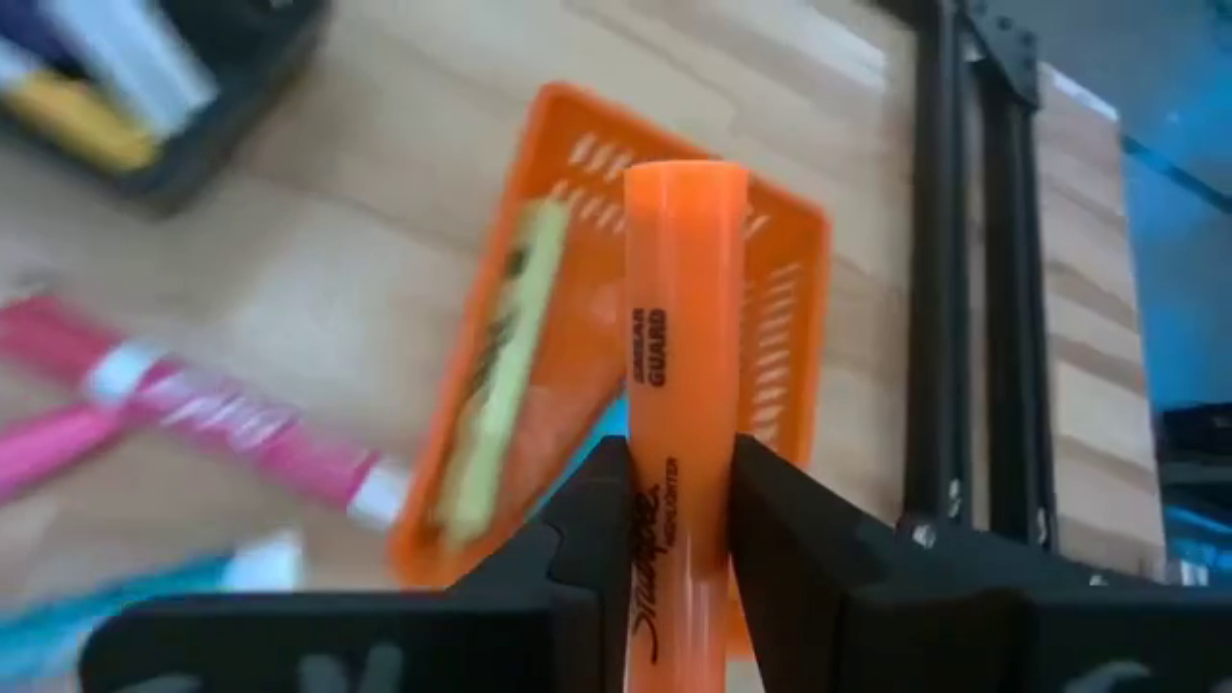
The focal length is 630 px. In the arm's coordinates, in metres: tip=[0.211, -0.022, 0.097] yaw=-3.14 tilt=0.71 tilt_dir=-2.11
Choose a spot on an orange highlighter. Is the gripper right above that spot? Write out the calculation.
Orange highlighter: at (672, 328)
Where the gripper would land: (510, 478)
Gap right in the image ≈ -0.015 m (measured in the arm's xy plane; from this camera angle, the point appears right of the landing spot)
Gap up in the image ≈ 0.016 m
Image right, in the arm's axes = (cos(yaw), sin(yaw)) = (cos(-3.14), sin(-3.14)) = (-1.000, -0.002)
Image up, in the arm's axes = (-sin(yaw), cos(yaw)) = (0.002, -1.000)
Move = gap right × image right + gap up × image up = -0.015 × (-1.000, -0.002) + 0.016 × (0.002, -1.000) = (0.015, -0.016) m
New position = tip + move = (0.211, -0.022) + (0.015, -0.016) = (0.226, -0.038) m
Length of the move = √(0.015² + (-0.016)²) = 0.022 m
Lined up (within 0.02 m)? 0.022 ≥ 0.02, so no
